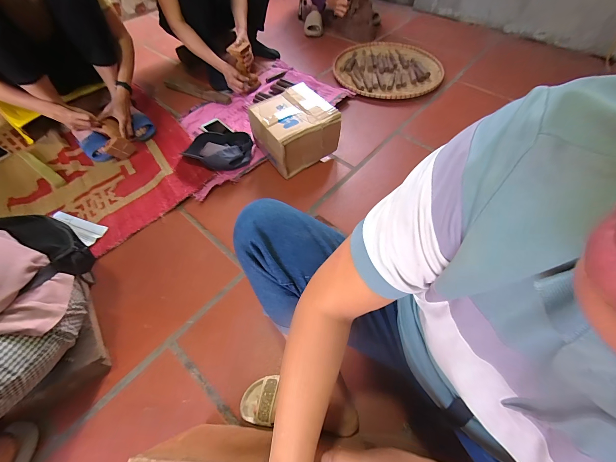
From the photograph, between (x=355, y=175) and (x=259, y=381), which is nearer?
(x=259, y=381)

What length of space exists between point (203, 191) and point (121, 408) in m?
0.602

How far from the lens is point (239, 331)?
627 millimetres

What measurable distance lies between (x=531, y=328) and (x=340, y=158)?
2.791 feet

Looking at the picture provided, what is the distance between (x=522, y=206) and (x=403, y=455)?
0.282 metres

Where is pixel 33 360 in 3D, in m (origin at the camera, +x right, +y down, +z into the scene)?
(-0.446, 0.211, 0.430)

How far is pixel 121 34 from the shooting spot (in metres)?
0.923

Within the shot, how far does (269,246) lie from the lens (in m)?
0.374

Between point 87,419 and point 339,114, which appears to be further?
point 339,114

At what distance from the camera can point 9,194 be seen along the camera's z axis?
866 millimetres

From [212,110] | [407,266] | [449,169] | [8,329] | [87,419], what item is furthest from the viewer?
[212,110]

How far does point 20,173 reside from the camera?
0.899 metres

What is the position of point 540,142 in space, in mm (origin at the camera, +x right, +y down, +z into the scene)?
(126, -48, 144)

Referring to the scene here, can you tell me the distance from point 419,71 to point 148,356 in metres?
1.471

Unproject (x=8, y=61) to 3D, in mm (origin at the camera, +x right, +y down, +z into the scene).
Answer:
(-878, -496, 777)

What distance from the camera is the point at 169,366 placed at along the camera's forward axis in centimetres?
60.9

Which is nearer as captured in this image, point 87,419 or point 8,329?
point 8,329

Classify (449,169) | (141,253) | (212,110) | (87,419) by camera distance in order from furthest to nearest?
1. (212,110)
2. (141,253)
3. (87,419)
4. (449,169)

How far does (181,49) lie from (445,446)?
5.897 feet

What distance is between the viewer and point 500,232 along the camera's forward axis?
164 mm

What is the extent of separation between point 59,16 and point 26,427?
105.2cm

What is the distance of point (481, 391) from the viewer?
0.780ft

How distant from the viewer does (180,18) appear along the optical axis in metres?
1.012
